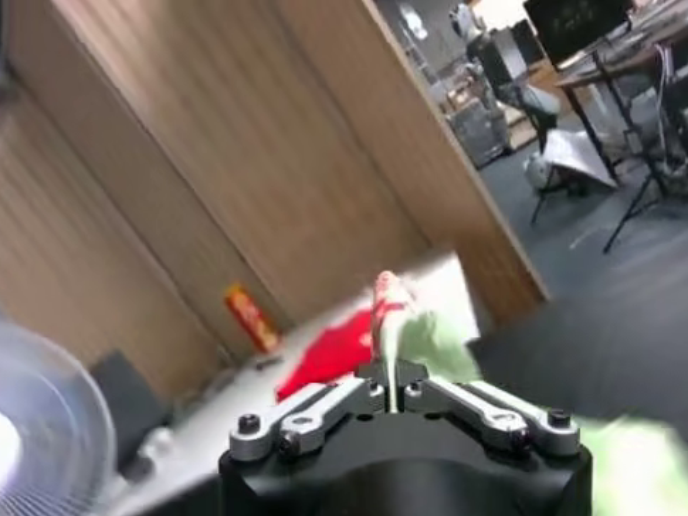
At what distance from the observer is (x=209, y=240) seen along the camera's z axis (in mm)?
1542

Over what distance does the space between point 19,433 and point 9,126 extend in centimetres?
144.7

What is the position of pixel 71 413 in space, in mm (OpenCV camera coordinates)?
(-337, 193, 593)

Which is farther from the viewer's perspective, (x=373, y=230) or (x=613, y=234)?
(x=613, y=234)

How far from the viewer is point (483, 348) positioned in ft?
2.041

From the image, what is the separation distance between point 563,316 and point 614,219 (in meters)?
2.319

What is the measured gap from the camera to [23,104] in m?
1.623

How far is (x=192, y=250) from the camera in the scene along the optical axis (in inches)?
65.68

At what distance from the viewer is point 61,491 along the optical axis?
54.8 centimetres

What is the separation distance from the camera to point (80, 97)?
1.507 meters

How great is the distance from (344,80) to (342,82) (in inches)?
0.92

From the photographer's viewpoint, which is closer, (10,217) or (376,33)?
(376,33)

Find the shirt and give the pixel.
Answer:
(406, 338)

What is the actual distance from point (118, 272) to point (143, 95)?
0.719 m

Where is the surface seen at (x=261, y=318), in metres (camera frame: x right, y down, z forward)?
(-0.231, 0.171, 1.339)

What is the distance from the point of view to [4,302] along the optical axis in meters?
1.678

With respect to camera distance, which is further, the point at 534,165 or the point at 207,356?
the point at 534,165

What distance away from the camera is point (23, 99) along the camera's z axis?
1.622 meters
